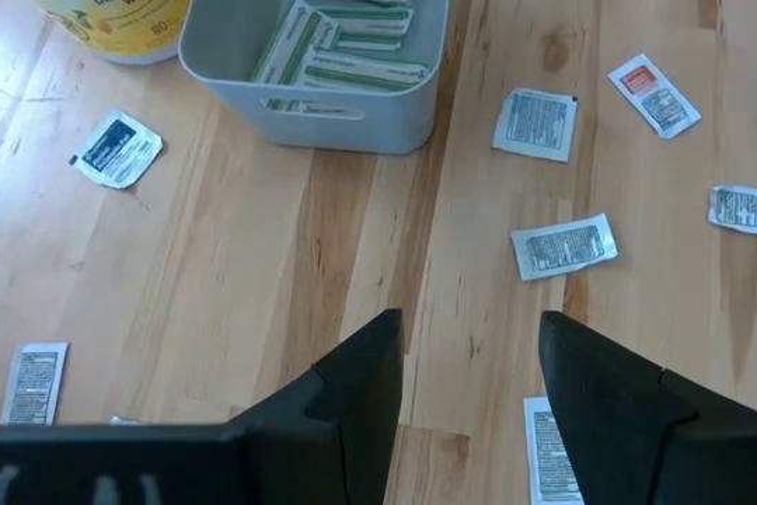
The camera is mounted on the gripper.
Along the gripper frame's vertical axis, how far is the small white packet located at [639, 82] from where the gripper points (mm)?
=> It's 62 mm up in the gripper's frame.
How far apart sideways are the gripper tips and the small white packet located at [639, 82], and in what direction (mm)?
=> 130 mm right, approximately.
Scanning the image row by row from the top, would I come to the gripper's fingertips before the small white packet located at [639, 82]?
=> No.
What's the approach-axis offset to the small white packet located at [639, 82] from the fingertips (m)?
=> About 0.238 m, forward only.
